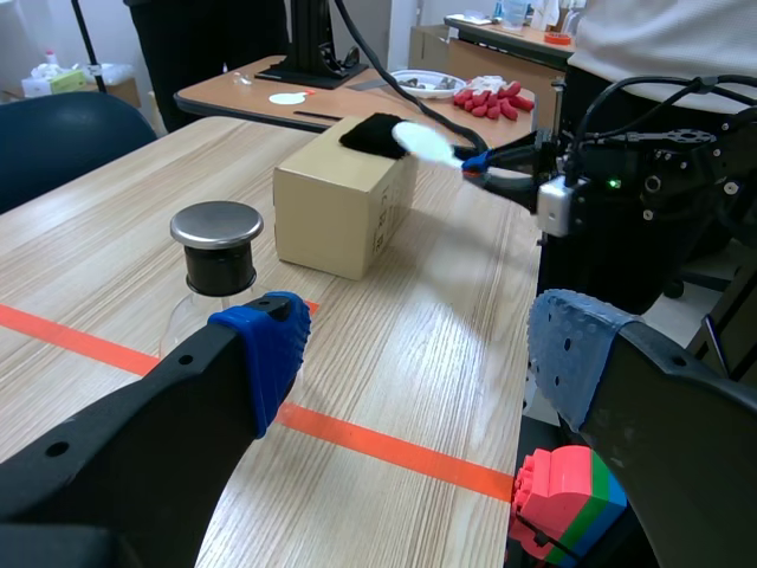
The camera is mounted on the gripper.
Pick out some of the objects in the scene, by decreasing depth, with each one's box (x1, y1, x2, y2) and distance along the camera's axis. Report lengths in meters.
- cardboard box: [409, 25, 449, 73], 2.473 m
- black monitor stand: [255, 0, 367, 89], 1.047 m
- white plate: [392, 70, 466, 98], 1.043 m
- red glove: [453, 82, 535, 122], 0.933 m
- dark blue chair: [0, 92, 156, 213], 0.620 m
- cardboard box: [273, 117, 418, 279], 0.434 m
- colorful toy block: [510, 446, 627, 567], 0.264 m
- glass jar: [160, 201, 270, 359], 0.245 m

